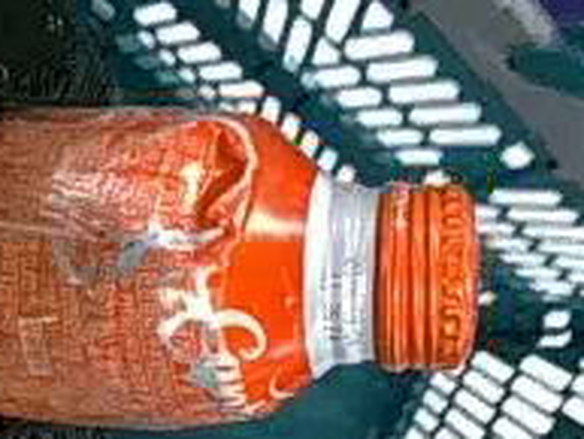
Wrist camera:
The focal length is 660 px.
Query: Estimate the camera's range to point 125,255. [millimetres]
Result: approximately 126 mm
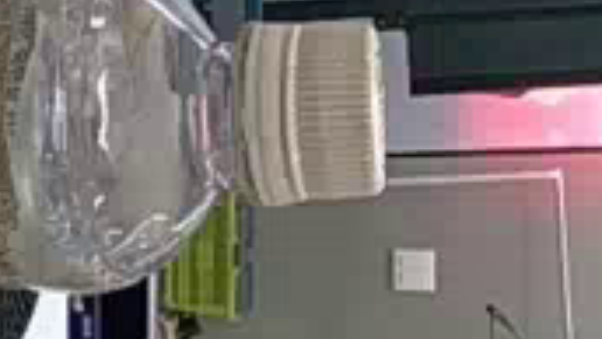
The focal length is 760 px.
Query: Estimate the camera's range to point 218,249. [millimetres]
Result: approximately 2106 mm
